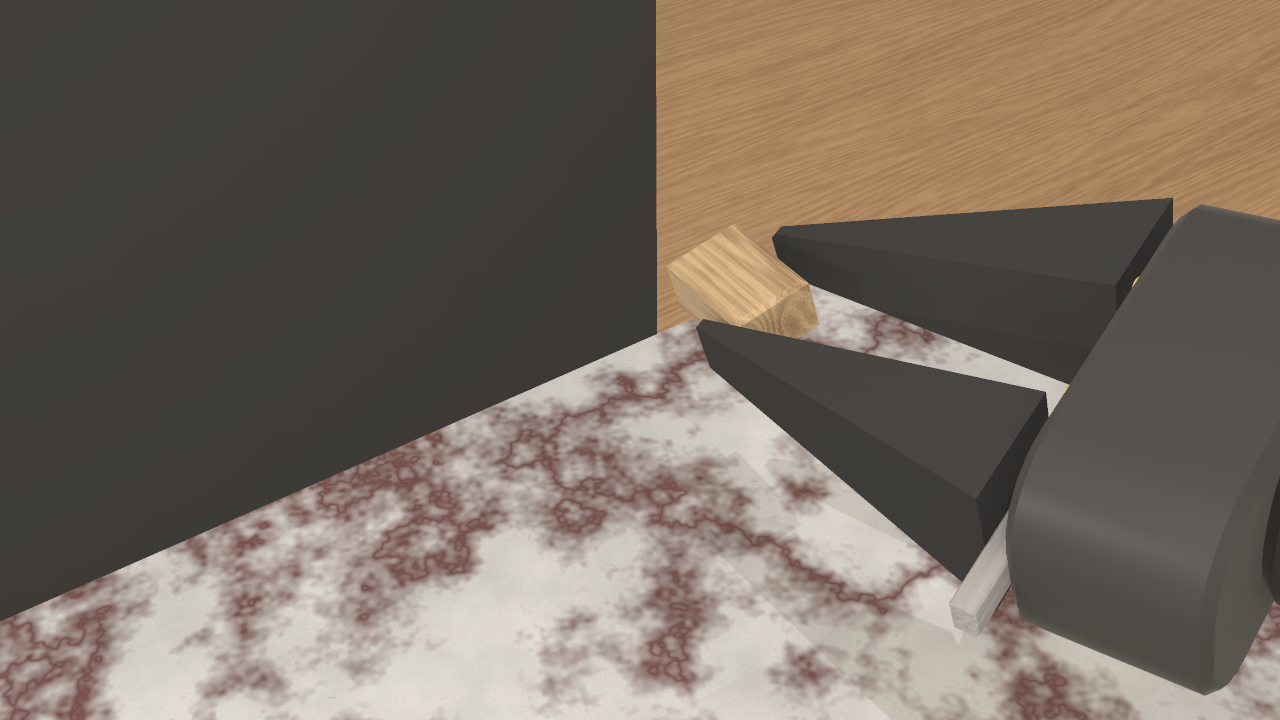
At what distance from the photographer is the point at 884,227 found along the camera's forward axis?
35.1 centimetres

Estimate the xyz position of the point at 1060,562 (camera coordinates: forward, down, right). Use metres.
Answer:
(0.267, 0.039, 0.081)

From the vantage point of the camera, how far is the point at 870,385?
31.0cm

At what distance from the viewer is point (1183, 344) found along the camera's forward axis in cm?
27.7

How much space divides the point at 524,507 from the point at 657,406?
0.090 m

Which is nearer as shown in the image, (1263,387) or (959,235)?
(1263,387)

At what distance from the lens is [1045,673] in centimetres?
54.9

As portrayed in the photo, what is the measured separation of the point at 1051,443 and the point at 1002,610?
1.064ft

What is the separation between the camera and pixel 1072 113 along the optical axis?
2.389 meters

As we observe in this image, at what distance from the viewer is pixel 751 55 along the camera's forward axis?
2.563 meters

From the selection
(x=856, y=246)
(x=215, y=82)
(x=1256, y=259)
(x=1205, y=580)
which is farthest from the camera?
(x=215, y=82)

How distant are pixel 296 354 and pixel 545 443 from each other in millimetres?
300

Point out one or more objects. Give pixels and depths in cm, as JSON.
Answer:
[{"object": "block", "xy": [743, 286], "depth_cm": 35.4}]

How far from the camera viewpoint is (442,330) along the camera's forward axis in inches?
37.53

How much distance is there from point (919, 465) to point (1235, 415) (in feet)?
0.202

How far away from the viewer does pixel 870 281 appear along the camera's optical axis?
356mm

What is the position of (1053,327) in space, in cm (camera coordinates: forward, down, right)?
(32.6, -0.8, 9.7)

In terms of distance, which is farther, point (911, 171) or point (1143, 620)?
point (911, 171)
